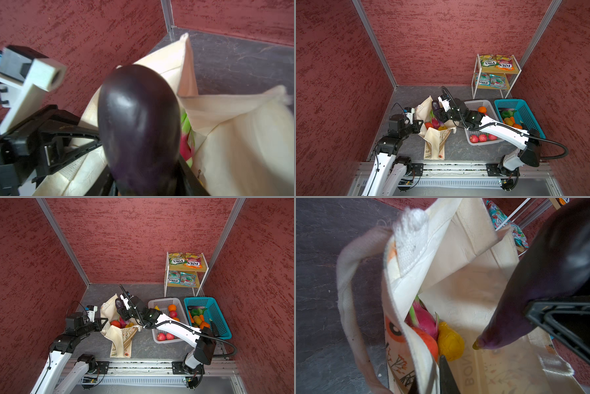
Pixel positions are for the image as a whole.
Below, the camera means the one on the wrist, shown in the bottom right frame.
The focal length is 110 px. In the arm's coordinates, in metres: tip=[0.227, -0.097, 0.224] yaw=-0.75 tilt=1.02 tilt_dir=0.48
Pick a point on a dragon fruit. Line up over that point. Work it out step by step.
Dragon fruit: at (424, 317)
Spot straight below the gripper: (388, 360)
Gap right in the picture ~ 0.046 m
Gap up in the picture ~ 0.078 m
Picture right, in the arm's axes = (cos(yaw), sin(yaw)) = (cos(-0.75), sin(-0.75)) = (0.732, -0.682)
Picture up, in the arm's axes = (-sin(yaw), cos(yaw)) = (0.682, 0.732)
Move = gap right * picture right + gap up * picture up = 0.046 * (0.732, -0.682) + 0.078 * (0.682, 0.732) = (0.087, 0.026) m
New position = tip + move = (0.227, -0.097) + (0.087, 0.026) = (0.314, -0.071) m
Distance to move = sqrt(0.087**2 + 0.026**2) = 0.091 m
Lined up before the move (within 0.02 m)? 0.091 >= 0.02, so no
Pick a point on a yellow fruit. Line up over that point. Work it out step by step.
Yellow fruit: at (450, 345)
Spot straight below the gripper: (388, 360)
Gap right in the picture ~ 0.108 m
Gap up in the picture ~ 0.027 m
Picture right, in the arm's axes = (cos(yaw), sin(yaw)) = (cos(-0.75), sin(-0.75)) = (0.732, -0.682)
Picture up, in the arm's axes = (-sin(yaw), cos(yaw)) = (0.682, 0.732)
Move = gap right * picture right + gap up * picture up = 0.108 * (0.732, -0.682) + 0.027 * (0.682, 0.732) = (0.097, -0.054) m
New position = tip + move = (0.227, -0.097) + (0.097, -0.054) = (0.324, -0.151) m
Distance to move = sqrt(0.097**2 + (-0.054)**2) = 0.111 m
Lined up before the move (within 0.02 m)? 0.111 >= 0.02, so no
